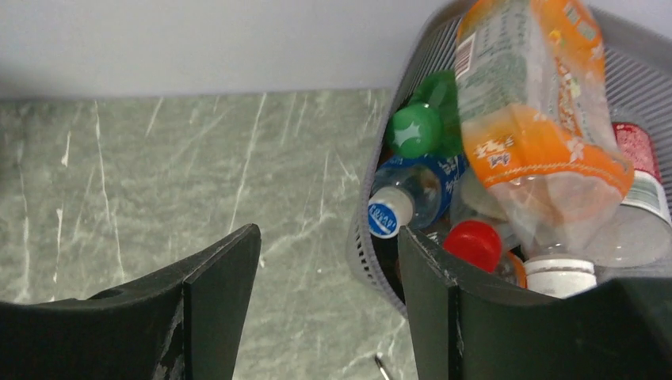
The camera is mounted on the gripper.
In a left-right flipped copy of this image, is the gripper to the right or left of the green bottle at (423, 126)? right
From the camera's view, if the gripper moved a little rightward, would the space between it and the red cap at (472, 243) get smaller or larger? smaller
